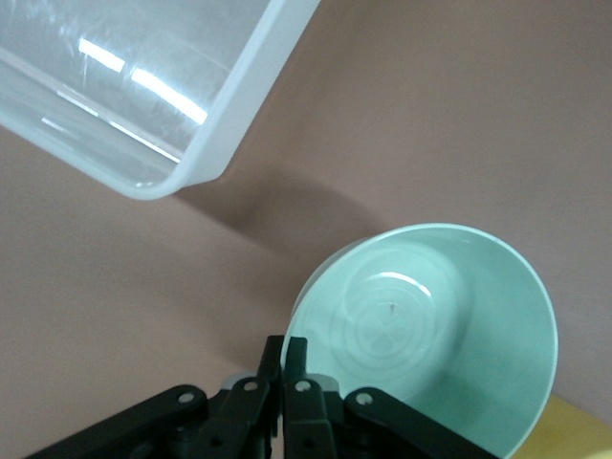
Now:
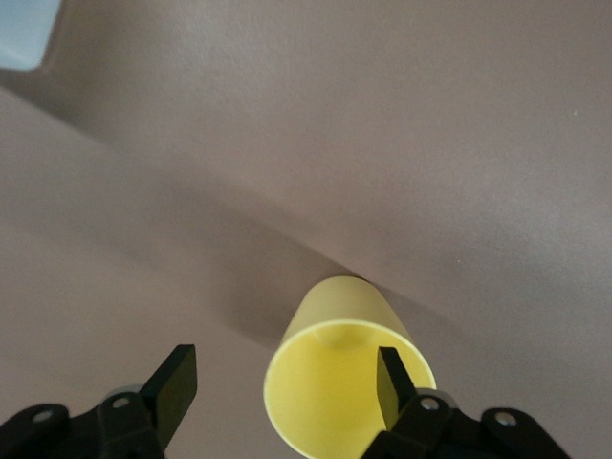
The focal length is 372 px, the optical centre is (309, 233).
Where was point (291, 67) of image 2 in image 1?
[469, 185]
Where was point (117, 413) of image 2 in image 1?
on the gripper
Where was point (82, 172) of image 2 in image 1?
[251, 280]
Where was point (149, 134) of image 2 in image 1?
[328, 243]
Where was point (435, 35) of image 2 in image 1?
[593, 162]
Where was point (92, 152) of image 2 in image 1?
[264, 260]
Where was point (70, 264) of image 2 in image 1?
[221, 377]
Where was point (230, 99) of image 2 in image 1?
[411, 212]
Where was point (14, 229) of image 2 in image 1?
[164, 340]
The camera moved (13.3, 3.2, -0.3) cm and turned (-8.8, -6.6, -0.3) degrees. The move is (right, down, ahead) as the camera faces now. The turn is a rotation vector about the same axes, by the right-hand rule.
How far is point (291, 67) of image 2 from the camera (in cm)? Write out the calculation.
In image 1: (469, 185)
Lens distortion: small
Corrected for the turn = (469, 185) rotated by (8.8, 6.6, 0.3) degrees = (530, 121)
Disparity in x = 530 − 291 = 239 px
Pixels from centre = 530 − 309 = 221 px
Depth = (focal length × move right − pixels from centre × move ahead) / disparity = (372 × 13.3 − 221 × (-0.3)) / 239 = (4947.6 − (-66.3)) / 239 = 5013.9 / 239 = 21.0 cm
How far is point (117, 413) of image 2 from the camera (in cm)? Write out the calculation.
In image 1: it moves with the camera, so can't triangulate
Depth by eye ≈ 10.4 cm
